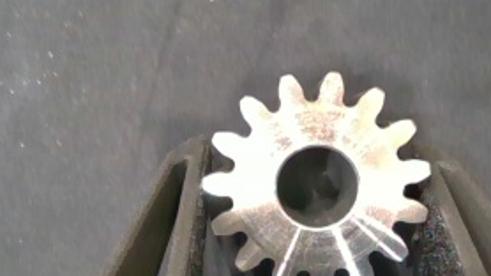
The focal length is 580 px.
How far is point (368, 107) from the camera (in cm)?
11.1
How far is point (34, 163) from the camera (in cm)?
13.2
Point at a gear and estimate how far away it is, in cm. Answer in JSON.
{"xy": [339, 222], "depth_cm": 11.0}
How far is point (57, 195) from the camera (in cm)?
13.2
